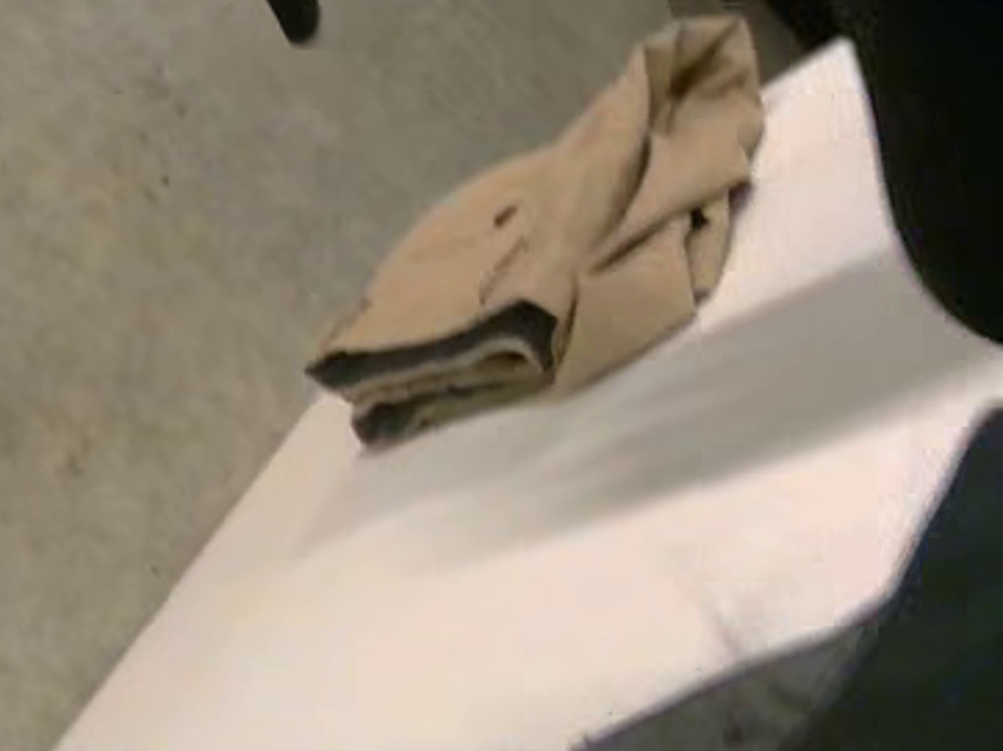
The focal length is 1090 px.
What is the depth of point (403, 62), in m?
1.130
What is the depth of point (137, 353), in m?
0.796
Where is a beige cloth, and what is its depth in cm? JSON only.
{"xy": [583, 248], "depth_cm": 47.2}
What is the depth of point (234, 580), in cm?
63.4
